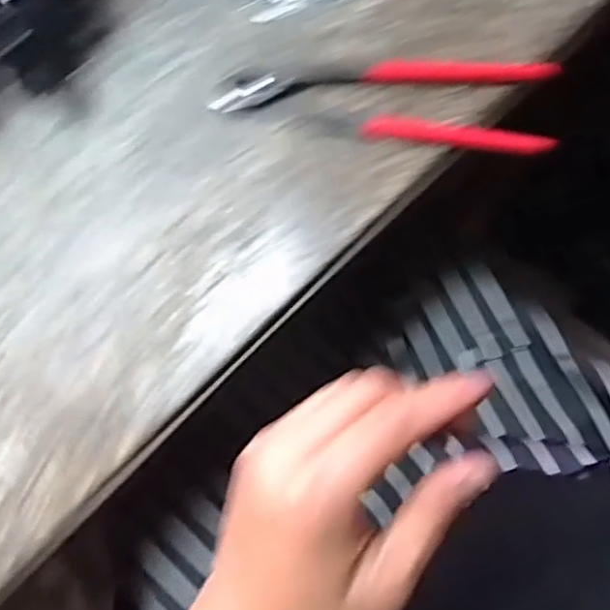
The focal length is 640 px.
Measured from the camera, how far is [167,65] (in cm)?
39.8

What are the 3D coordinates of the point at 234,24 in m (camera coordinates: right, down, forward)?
(-0.045, -0.181, 0.394)

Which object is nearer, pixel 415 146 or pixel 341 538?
pixel 341 538

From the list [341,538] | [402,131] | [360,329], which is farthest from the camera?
[360,329]

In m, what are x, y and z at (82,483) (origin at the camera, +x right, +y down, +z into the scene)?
(-0.125, 0.099, 0.380)

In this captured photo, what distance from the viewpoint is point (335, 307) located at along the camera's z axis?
576 mm

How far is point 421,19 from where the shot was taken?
0.386 metres

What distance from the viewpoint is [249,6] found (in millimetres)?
394

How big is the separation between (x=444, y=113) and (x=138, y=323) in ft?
0.747

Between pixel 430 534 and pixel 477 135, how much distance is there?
0.234 m

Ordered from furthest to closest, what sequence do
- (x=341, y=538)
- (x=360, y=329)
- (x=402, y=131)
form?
(x=360, y=329) → (x=402, y=131) → (x=341, y=538)

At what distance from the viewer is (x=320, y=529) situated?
21.5cm

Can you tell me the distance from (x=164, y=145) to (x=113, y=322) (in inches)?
4.43

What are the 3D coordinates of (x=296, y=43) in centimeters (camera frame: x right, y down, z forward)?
(-0.5, -16.6, 38.5)

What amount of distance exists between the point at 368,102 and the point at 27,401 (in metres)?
0.269

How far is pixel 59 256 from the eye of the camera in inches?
15.54

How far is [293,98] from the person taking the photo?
1.261 ft

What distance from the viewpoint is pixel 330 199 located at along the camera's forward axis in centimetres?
38.0

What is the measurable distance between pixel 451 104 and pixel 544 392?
24.6 cm

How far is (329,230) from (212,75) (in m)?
0.126

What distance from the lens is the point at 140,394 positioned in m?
0.382

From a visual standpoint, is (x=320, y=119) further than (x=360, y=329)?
No

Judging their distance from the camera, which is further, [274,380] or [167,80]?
[274,380]
